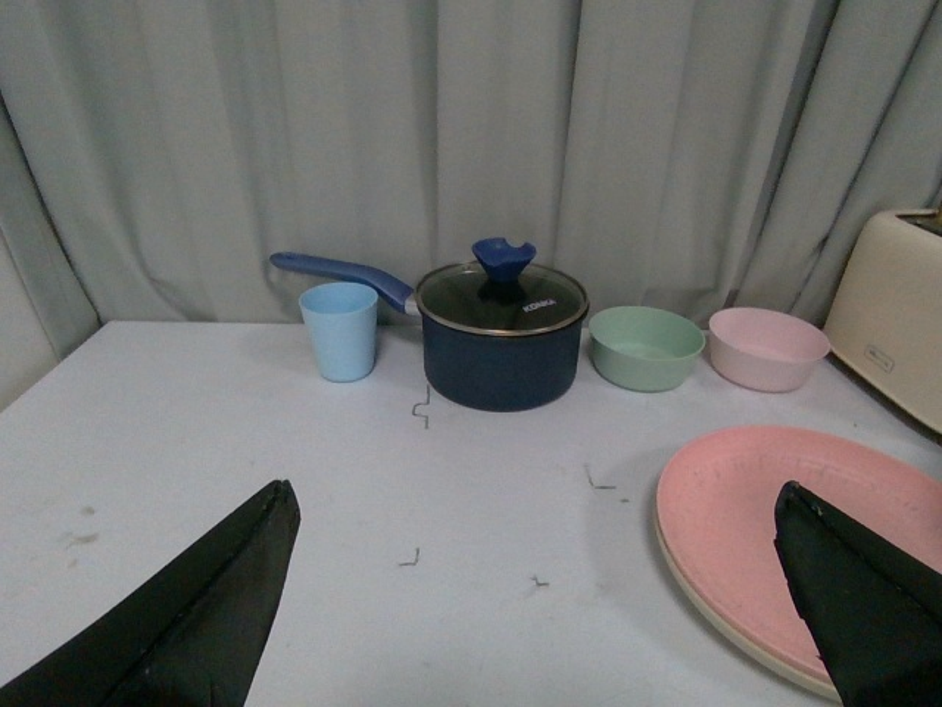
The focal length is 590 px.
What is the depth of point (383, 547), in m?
0.421
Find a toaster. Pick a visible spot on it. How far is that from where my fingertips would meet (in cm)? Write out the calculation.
Where the fingertips would meet: pixel (522, 486), depth: about 10.2 cm
Toaster: pixel (885, 317), depth: about 58.0 cm
Ahead = object depth - fingertip depth = 58.0 - 10.2 = 47.8 cm
Right of the fingertips: about 40.5 cm
Down from the fingertips: about -6.6 cm
Total distance = sqrt(ahead^2 + right^2 + down^2) = sqrt(47.8^2 + 40.5^2 + (-6.6)^2) = 63.0 cm
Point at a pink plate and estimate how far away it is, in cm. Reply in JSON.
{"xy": [721, 485], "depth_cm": 46.0}
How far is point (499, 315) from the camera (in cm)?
53.2
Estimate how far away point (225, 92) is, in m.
0.533
